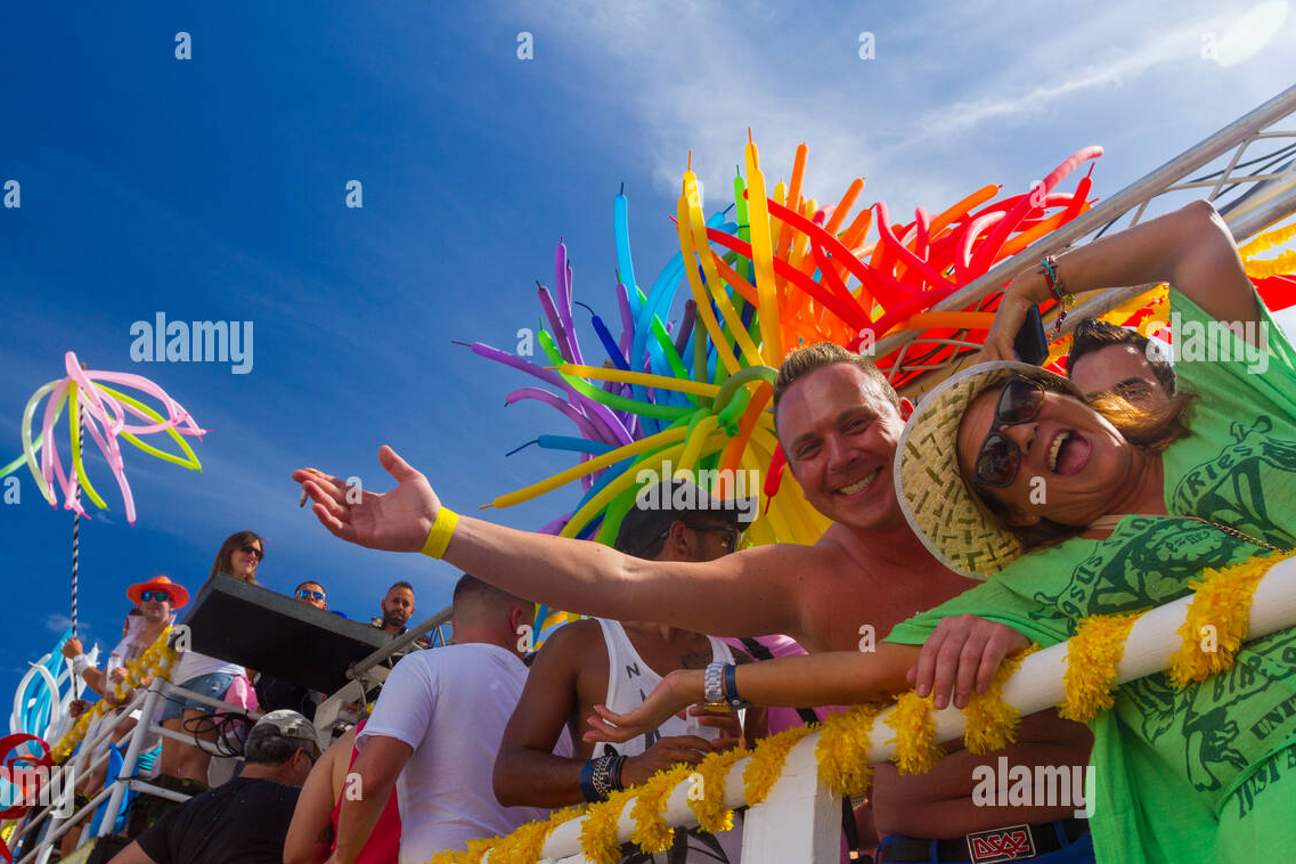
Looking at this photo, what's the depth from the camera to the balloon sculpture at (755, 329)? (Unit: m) Its depth is about 3.943 m.
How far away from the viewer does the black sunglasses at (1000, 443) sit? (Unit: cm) 172.2 cm or so.
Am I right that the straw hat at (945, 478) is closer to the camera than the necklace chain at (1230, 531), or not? no
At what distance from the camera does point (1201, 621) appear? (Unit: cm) 139.2 cm or so.
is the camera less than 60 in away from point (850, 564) no
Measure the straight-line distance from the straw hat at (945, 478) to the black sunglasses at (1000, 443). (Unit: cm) About 9.5 cm apart.
